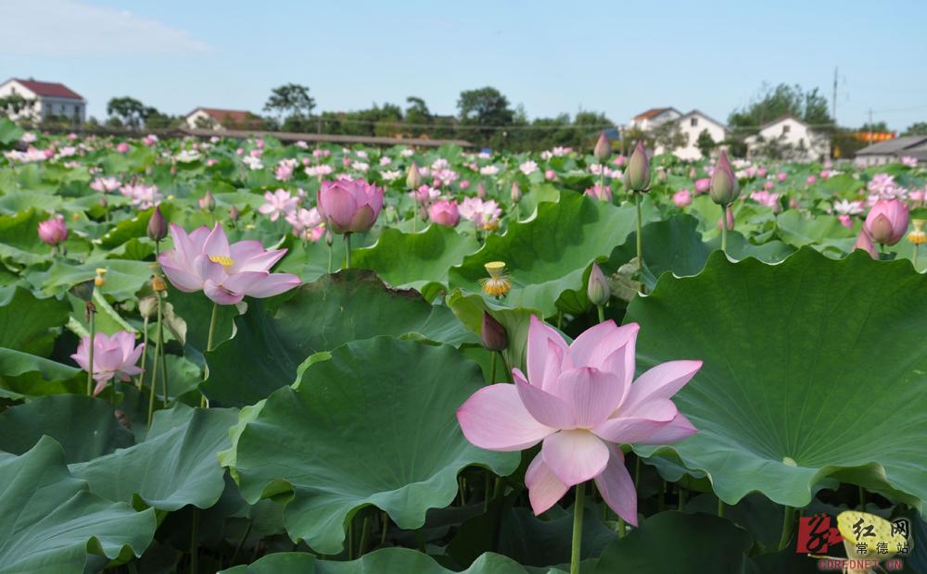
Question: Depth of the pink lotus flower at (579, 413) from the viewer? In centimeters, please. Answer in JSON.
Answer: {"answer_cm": 111.2}

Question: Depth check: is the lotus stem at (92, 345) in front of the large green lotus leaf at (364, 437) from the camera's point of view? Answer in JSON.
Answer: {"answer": false}

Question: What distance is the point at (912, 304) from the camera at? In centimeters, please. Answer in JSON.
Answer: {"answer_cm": 142.7}

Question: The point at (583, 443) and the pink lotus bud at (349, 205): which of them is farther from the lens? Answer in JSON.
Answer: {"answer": "pink lotus bud at (349, 205)"}

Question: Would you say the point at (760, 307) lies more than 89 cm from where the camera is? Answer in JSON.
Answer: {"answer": true}

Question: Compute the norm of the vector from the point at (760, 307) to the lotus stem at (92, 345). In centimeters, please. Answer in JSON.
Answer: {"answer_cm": 104.5}

